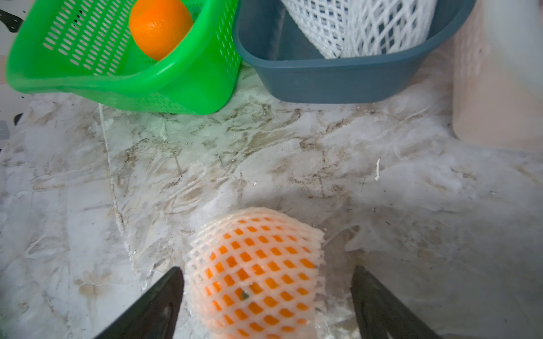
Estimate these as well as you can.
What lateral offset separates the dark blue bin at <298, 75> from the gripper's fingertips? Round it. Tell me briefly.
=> Just about 2 centimeters to the right.
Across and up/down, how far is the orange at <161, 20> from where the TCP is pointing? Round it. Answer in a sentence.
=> That's 12 centimeters to the left and 13 centimeters up.
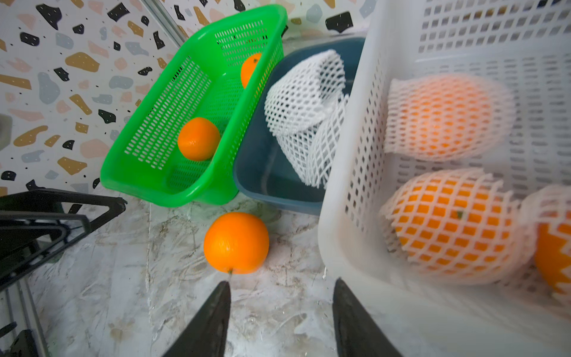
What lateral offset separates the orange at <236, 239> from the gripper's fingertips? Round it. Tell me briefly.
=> Just about 5 centimeters to the left.
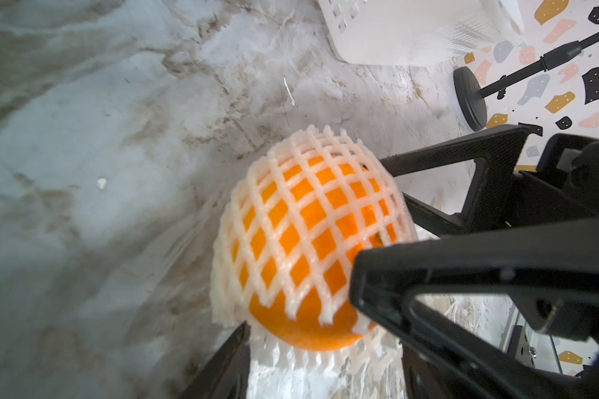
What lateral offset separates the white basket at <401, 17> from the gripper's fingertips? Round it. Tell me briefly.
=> Just about 5 centimeters to the right.
